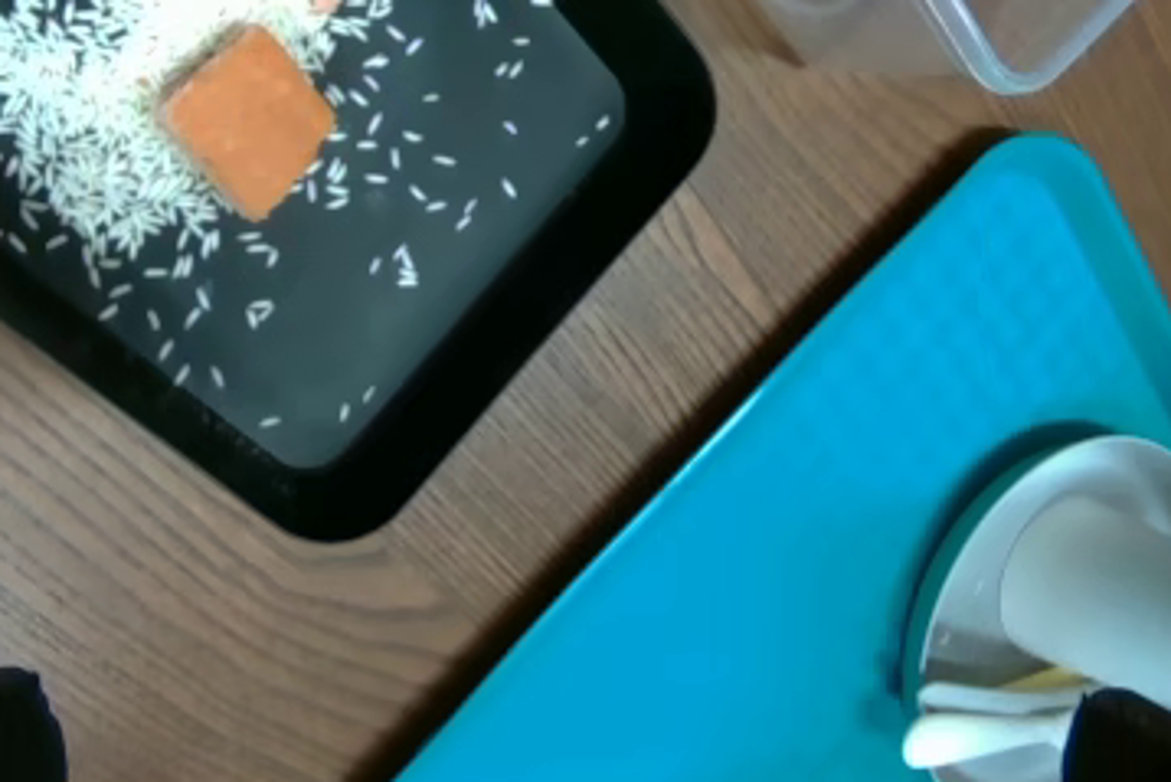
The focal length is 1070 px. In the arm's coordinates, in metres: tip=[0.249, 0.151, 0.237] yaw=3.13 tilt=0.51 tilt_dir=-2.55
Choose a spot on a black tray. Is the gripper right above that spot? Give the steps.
Black tray: pixel (381, 361)
Going straight down, the gripper lands at: (217, 326)
Gap right in the picture ≈ 0.049 m
Gap up in the picture ≈ -0.014 m
Picture right, in the arm's axes = (cos(yaw), sin(yaw)) = (cos(3.13), sin(3.13)) = (-1.000, 0.012)
Picture up, in the arm's axes = (-sin(yaw), cos(yaw)) = (-0.012, -1.000)
Move = gap right × picture right + gap up × picture up = 0.049 × (-1.000, 0.012) + (-0.014) × (-0.012, -1.000) = (-0.049, 0.015) m
Goal = tip + move = (0.249, 0.151) + (-0.049, 0.015) = (0.200, 0.166) m
Distance to move = √((-0.049)² + 0.015²) = 0.051 m
Lined up (within 0.02 m)? 0.051 ≥ 0.02, so no
